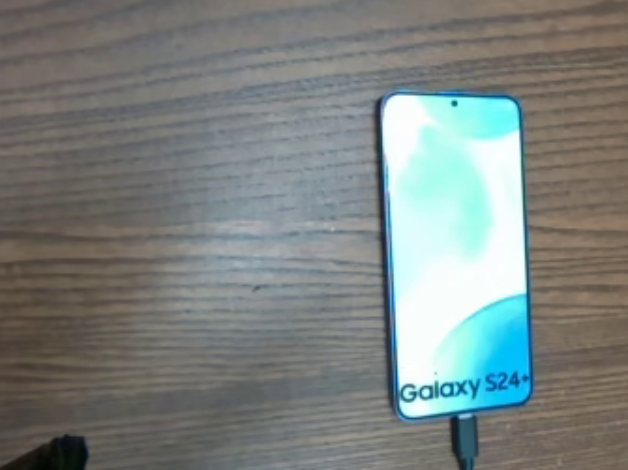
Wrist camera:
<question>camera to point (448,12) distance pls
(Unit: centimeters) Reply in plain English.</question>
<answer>Estimated at 30.5 centimetres.</answer>
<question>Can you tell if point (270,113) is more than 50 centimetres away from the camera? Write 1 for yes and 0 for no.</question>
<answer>0</answer>
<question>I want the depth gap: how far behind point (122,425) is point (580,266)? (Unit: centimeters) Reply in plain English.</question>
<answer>The gap is 5.1 centimetres.</answer>
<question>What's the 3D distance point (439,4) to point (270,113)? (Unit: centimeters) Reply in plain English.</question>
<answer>Around 10.3 centimetres, point to point.</answer>
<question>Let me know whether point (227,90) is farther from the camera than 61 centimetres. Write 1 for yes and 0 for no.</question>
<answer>0</answer>
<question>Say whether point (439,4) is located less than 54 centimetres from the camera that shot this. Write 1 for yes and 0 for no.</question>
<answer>1</answer>
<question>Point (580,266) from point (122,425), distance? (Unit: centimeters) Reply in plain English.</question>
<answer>23.9 centimetres or so.</answer>
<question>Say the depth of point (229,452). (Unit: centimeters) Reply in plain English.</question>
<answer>Close to 27.3 centimetres.</answer>
